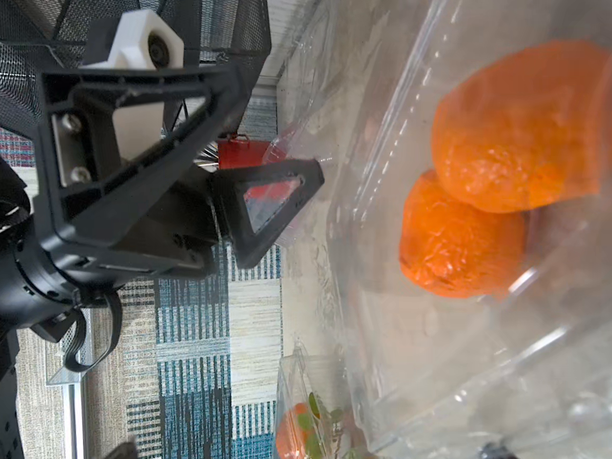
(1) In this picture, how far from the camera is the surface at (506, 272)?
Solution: 161 millimetres
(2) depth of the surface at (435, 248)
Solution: 163 millimetres
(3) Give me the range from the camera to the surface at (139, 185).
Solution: 139 millimetres
